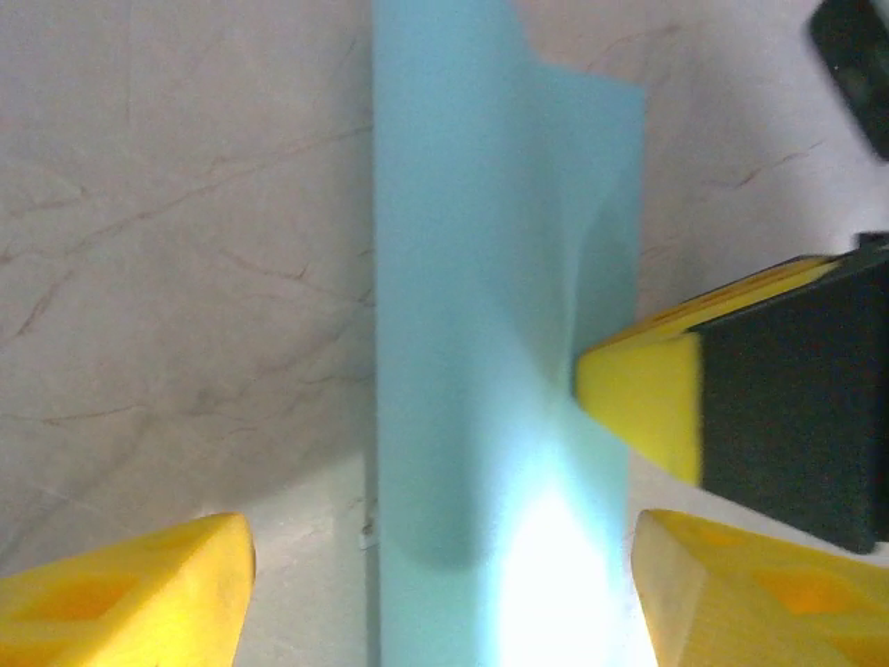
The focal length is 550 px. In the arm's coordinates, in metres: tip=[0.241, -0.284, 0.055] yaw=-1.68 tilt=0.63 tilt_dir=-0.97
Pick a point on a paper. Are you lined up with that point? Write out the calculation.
Paper: at (507, 163)
Where the gripper would land if it went straight down: (361, 480)
Error right in the picture ≈ 0.038 m
Error up in the picture ≈ 0.075 m
Picture right, in the arm's axes = (cos(yaw), sin(yaw)) = (cos(-1.68), sin(-1.68)) = (-0.109, -0.994)
Picture up, in the arm's axes = (-sin(yaw), cos(yaw)) = (0.994, -0.109)
Move = error right · picture right + error up · picture up = 0.038 · (-0.109, -0.994) + 0.075 · (0.994, -0.109) = (0.070, -0.046) m
Goal = tip + move = (0.241, -0.284) + (0.070, -0.046) = (0.311, -0.330) m
Length of the move = √(0.070² + (-0.046)²) = 0.084 m
Lined up (within 0.02 m)? 0.084 ≥ 0.02, so no
